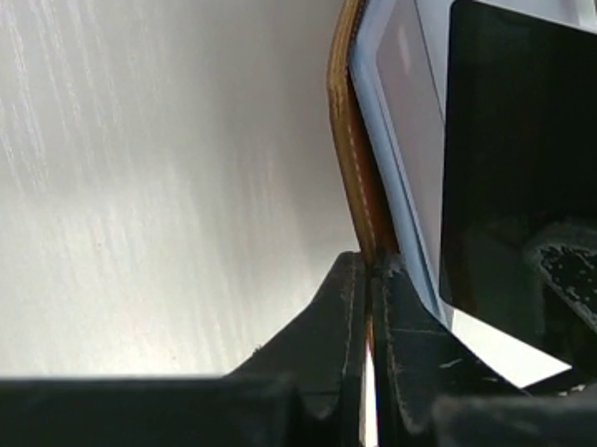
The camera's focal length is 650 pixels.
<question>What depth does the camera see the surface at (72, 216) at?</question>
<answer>17.9 cm</answer>
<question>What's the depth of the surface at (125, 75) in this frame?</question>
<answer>16.9 cm</answer>
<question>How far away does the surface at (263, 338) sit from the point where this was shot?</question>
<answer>22.0 cm</answer>
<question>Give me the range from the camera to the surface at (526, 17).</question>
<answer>12.0 cm</answer>
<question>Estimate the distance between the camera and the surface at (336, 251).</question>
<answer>21.6 cm</answer>
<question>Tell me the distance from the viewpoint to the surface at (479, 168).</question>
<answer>14.0 cm</answer>
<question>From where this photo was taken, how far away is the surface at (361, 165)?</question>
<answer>13.0 cm</answer>
